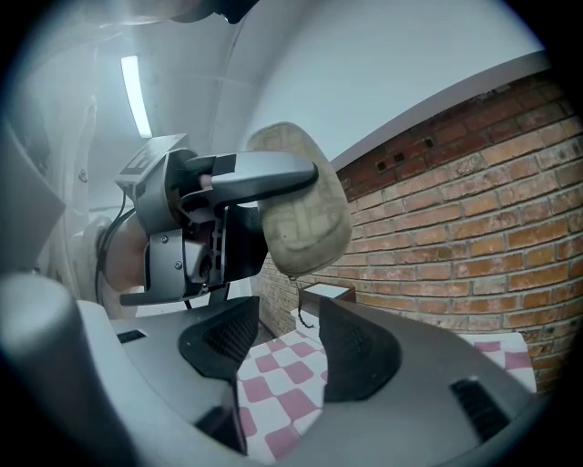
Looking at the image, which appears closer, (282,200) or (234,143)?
(282,200)

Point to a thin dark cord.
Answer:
(299, 295)

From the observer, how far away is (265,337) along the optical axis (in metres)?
1.59

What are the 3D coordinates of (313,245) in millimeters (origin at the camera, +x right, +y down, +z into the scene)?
(17, 11, 111)

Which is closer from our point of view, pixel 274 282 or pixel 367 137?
pixel 367 137

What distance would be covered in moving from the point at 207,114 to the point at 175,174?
2.33 metres

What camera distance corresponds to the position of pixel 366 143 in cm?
39.6

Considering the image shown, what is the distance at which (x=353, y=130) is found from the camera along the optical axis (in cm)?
39.0

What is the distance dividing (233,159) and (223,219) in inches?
2.52

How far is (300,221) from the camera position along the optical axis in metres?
0.12

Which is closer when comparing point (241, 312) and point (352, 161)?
point (241, 312)

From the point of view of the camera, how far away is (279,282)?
1257mm

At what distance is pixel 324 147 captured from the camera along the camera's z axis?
0.51 meters

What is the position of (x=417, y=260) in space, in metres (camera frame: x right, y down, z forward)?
(0.419, 0.095, 0.363)

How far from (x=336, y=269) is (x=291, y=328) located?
2.878ft

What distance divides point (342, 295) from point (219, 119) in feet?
8.24

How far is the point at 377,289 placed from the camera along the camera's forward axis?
1.597ft

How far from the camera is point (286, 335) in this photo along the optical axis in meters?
0.51
